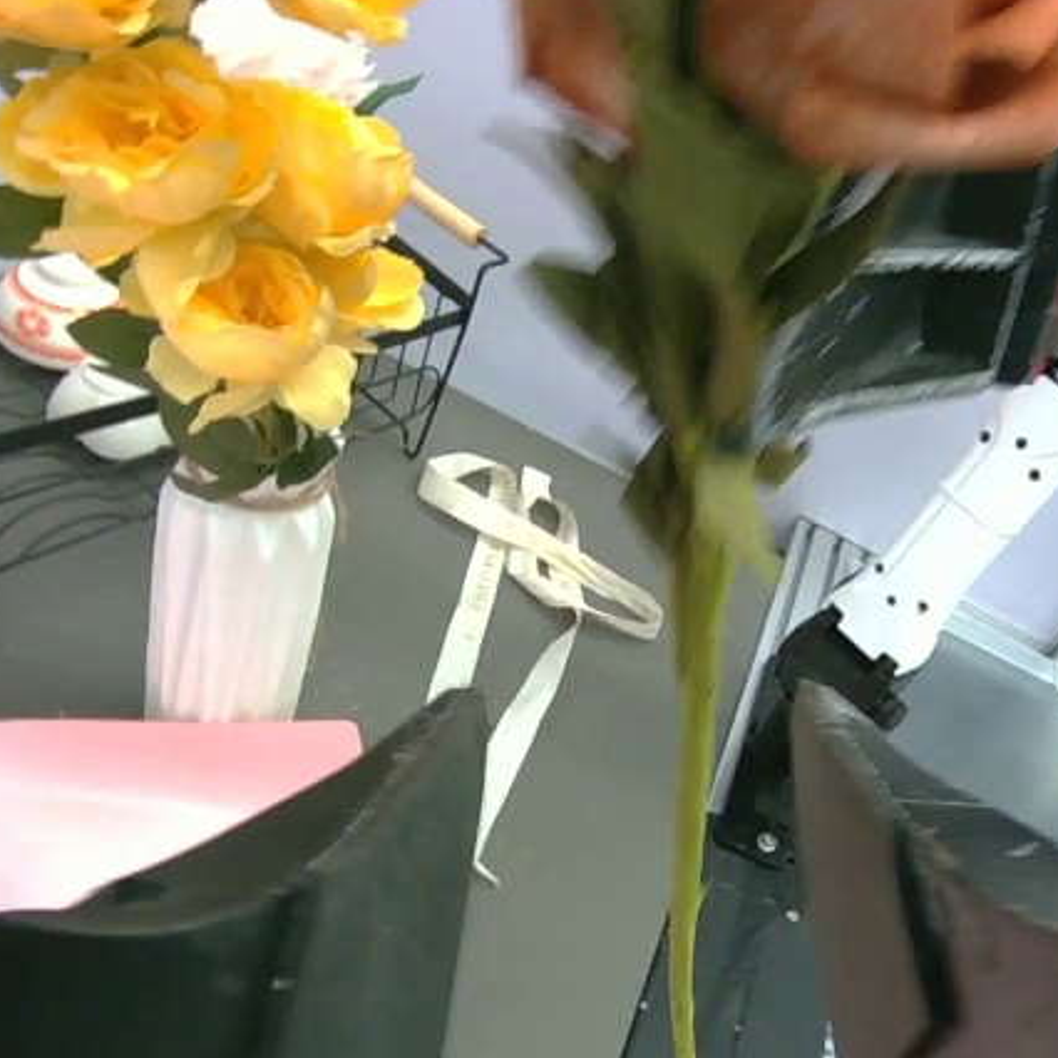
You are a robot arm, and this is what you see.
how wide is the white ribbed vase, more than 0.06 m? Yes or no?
Yes.
